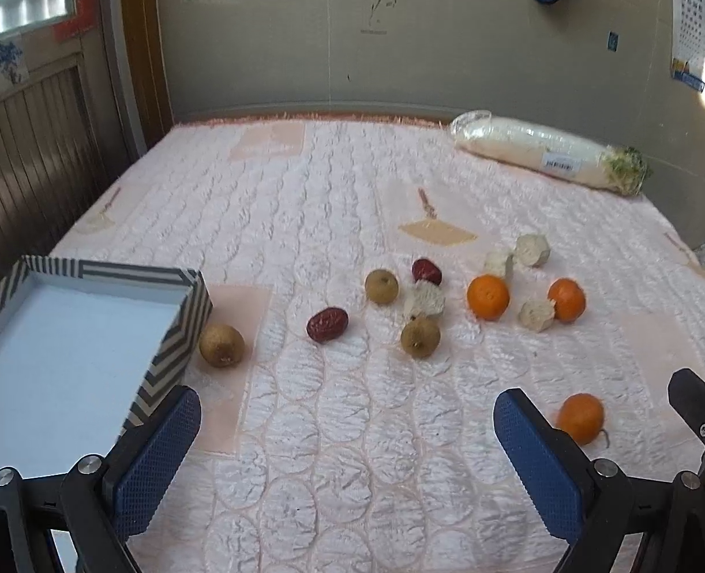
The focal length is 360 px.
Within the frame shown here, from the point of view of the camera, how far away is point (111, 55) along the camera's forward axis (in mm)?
465

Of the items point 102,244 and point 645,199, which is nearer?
point 102,244

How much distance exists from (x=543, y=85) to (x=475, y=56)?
17.5 cm

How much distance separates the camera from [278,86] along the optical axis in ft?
2.17

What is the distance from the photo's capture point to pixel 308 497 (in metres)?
0.16

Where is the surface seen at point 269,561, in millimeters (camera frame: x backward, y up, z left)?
(-131, -133, 40)

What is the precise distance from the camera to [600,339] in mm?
237

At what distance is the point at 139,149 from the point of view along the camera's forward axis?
0.63 m

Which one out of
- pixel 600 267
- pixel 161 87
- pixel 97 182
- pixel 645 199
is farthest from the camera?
pixel 161 87

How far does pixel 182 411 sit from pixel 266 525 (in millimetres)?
98

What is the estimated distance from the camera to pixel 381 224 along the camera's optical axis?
1.096ft

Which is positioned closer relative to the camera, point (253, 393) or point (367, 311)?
point (253, 393)

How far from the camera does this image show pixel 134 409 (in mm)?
151

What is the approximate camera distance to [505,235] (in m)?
0.33

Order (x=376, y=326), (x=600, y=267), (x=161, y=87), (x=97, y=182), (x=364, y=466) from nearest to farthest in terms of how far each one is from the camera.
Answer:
(x=364, y=466), (x=376, y=326), (x=600, y=267), (x=97, y=182), (x=161, y=87)

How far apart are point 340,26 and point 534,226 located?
55.5 centimetres

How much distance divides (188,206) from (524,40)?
2.395 feet

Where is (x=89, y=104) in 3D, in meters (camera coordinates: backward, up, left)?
(-0.450, 0.337, 0.476)

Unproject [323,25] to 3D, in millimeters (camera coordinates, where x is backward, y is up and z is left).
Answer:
(-573, 525, 55)

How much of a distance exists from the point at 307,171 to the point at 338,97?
1.249ft

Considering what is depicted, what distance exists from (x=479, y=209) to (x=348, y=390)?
0.26 metres

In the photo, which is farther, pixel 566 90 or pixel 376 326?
pixel 566 90

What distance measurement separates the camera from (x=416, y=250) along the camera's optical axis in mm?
307
